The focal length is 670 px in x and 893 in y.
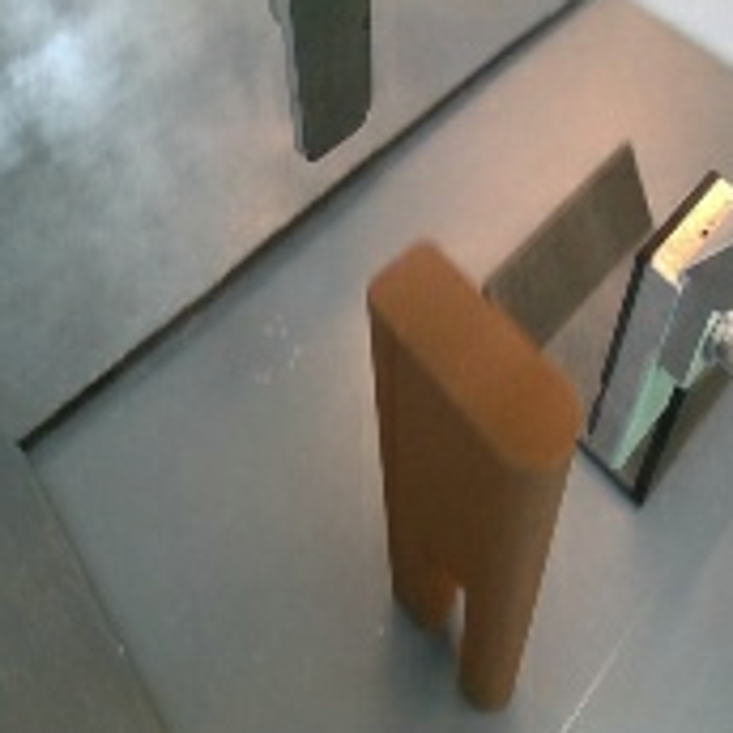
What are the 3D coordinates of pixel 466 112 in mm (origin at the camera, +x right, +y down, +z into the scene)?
(68, -129, 451)

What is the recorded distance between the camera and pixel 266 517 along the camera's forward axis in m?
0.322

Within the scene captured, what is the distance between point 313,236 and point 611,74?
232 millimetres

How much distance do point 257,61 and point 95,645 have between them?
0.249m

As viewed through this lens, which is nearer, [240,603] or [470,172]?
[240,603]

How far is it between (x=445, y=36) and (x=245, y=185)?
0.524 feet

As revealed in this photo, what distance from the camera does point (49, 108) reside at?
34.9 cm

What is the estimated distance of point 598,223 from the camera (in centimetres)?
36.1

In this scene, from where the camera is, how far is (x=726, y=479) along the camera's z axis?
311 millimetres

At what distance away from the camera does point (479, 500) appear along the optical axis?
0.177 metres

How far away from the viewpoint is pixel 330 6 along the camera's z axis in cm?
14.8

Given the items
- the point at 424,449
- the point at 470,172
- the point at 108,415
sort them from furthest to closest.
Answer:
the point at 470,172
the point at 108,415
the point at 424,449

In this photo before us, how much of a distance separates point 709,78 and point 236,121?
325 millimetres

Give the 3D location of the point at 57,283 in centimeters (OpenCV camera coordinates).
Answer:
(-15.5, -3.1, 34.9)

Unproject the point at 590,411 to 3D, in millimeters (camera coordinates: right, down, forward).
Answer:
(112, 17, 325)

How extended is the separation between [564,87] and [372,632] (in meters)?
0.316

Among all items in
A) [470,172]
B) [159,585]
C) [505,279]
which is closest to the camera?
[159,585]

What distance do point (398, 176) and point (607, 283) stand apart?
5.53 inches

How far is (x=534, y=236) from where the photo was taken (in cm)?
34.2

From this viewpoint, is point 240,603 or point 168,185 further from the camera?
point 168,185

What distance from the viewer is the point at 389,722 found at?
273mm

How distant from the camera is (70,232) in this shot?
1.152ft

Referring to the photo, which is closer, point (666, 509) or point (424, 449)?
point (424, 449)
